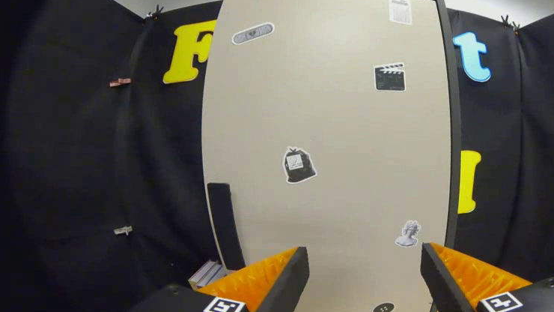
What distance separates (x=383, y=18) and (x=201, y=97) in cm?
78.9

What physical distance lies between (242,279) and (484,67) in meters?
1.186

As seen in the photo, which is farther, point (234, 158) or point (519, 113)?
point (519, 113)

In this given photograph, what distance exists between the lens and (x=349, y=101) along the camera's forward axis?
0.309 meters

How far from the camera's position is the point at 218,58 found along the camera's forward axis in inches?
12.70

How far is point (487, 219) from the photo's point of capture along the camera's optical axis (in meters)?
0.755

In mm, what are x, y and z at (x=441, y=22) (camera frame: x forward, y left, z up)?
(277, -246, 258)

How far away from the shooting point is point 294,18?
12.05 inches

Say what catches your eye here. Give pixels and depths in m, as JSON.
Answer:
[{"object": "dark vertical handle", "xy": [225, 226], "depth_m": 0.333}, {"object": "shoe cabinet", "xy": [329, 164], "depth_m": 0.320}]

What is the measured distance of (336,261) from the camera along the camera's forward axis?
33.3cm

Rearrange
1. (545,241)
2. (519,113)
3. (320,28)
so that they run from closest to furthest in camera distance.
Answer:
(320,28) < (545,241) < (519,113)

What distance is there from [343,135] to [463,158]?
2.600ft

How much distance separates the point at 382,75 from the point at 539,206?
102.1 centimetres

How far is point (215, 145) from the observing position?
333 millimetres

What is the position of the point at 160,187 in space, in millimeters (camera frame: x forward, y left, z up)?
(944, 503, -150)

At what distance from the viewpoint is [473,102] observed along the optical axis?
0.744 m

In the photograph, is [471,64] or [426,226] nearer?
[426,226]

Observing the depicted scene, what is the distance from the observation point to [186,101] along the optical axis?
0.942 meters
